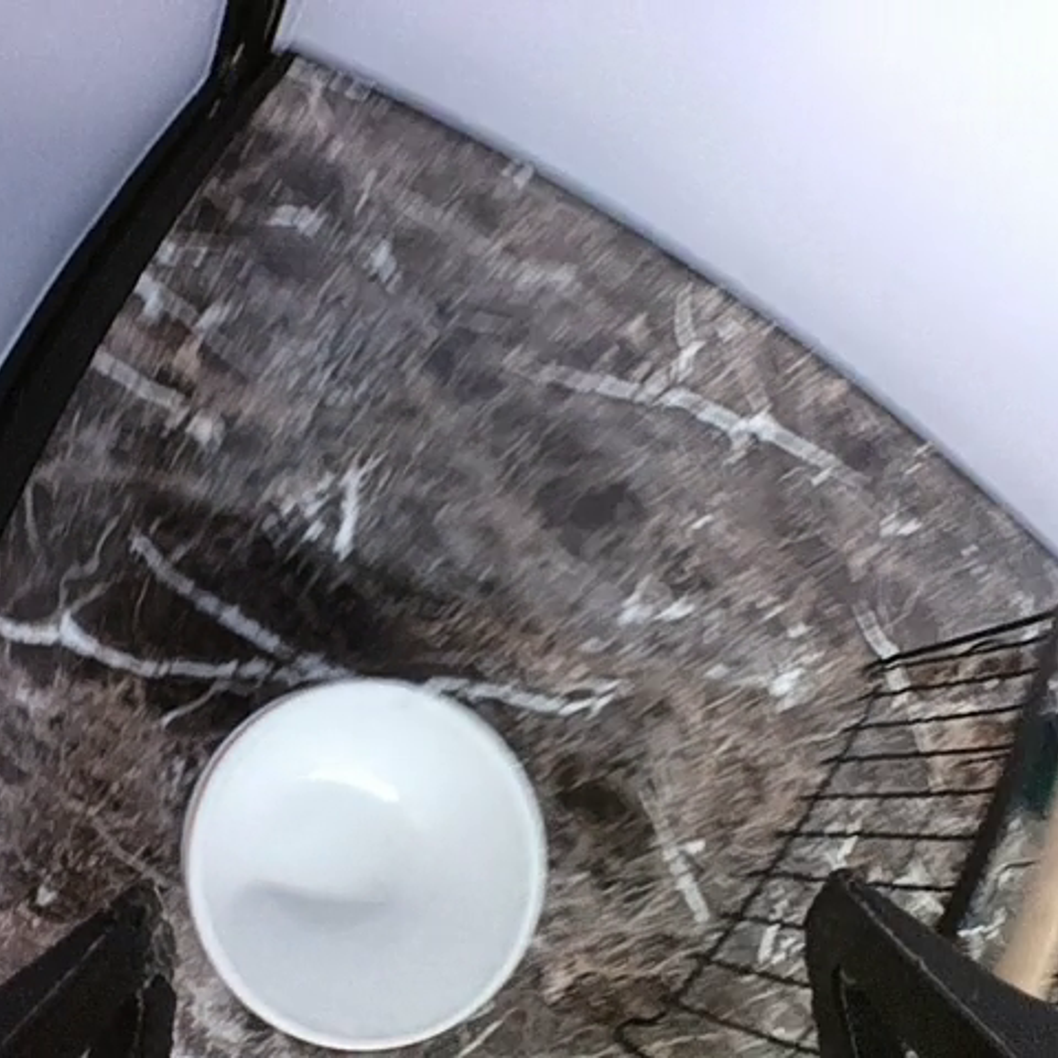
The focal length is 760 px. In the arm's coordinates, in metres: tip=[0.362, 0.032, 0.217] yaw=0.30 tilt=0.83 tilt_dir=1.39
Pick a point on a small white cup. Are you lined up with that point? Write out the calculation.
Small white cup: at (369, 849)
Where the gripper would land if lowered vertically: (268, 824)
Gap right in the image ≈ 0.039 m
Gap up in the image ≈ -0.011 m
Image right, in the arm's axes = (cos(yaw), sin(yaw)) = (cos(0.30), sin(0.30)) = (0.955, 0.296)
Image up, in the arm's axes = (-sin(yaw), cos(yaw)) = (-0.296, 0.955)
Move = gap right * image right + gap up * image up = 0.039 * (0.955, 0.296) + (-0.011) * (-0.296, 0.955) = (0.041, 0.001) m
Target = tip + move = (0.362, 0.032) + (0.041, 0.001) = (0.403, 0.033) m
Distance to move = sqrt(0.041^2 + 0.001^2) = 0.041 m
Lined up (within 0.02 m)? 0.041 >= 0.02, so no
